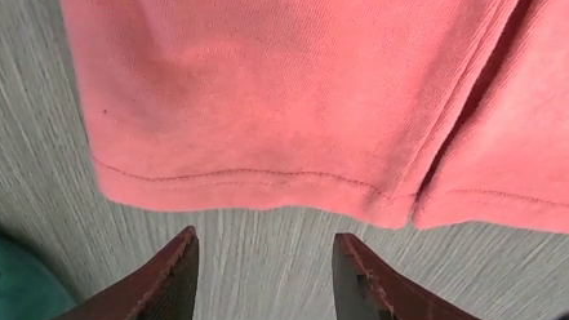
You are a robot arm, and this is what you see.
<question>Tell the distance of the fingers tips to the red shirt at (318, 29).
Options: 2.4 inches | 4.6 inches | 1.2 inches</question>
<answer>2.4 inches</answer>
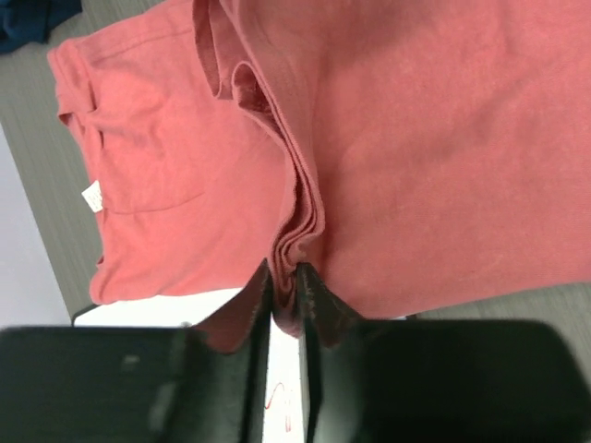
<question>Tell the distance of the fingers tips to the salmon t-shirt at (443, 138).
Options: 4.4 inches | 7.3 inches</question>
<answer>4.4 inches</answer>
